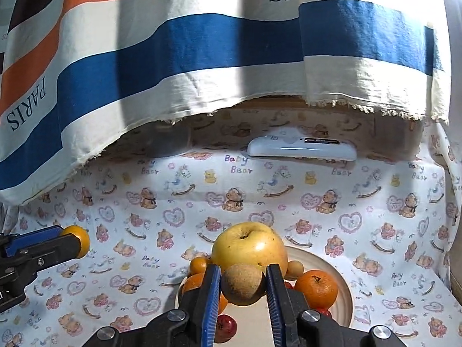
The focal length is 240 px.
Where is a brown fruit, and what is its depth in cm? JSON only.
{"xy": [243, 287], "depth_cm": 11.2}
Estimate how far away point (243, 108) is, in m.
0.39
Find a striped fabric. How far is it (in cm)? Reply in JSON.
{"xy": [80, 48], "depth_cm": 16.3}
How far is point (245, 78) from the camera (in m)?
0.26
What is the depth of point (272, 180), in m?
0.30
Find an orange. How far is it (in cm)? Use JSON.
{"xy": [318, 287], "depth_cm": 23.1}
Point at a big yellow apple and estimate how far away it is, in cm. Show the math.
Pixel: (248, 242)
Edges: (213, 244), (285, 249)
Size in pixels = sqrt((285 - 213)^2 + (249 - 244)^2) = 72 px
Actual size: about 8.1 cm
Distance from the camera = focal length * actual size / size in pixels = 240 * 8.1 / 72 = 27.0 cm
